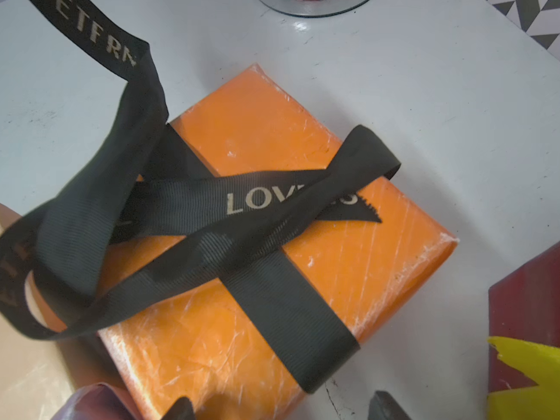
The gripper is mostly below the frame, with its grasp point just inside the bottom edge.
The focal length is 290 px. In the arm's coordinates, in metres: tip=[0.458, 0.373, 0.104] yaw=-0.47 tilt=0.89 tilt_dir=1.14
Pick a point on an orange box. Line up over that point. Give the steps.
Orange box: at (223, 349)
Spot straight below the gripper: (257, 406)
Offset right in the picture ≈ -0.012 m
Offset up in the picture ≈ 0.017 m
Picture right, in the arm's axes = (cos(yaw), sin(yaw)) = (cos(-0.47), sin(-0.47)) = (0.892, -0.453)
Picture up, in the arm's axes = (-sin(yaw), cos(yaw)) = (0.453, 0.892)
Move = offset right × picture right + offset up × picture up = -0.012 × (0.892, -0.453) + 0.017 × (0.453, 0.892) = (-0.003, 0.021) m
New position = tip + move = (0.458, 0.373) + (-0.003, 0.021) = (0.455, 0.394) m
Length of the move = √((-0.003)² + 0.021²) = 0.021 m
Lined up already (within 0.02 m)? 0.021 ≥ 0.02, so no
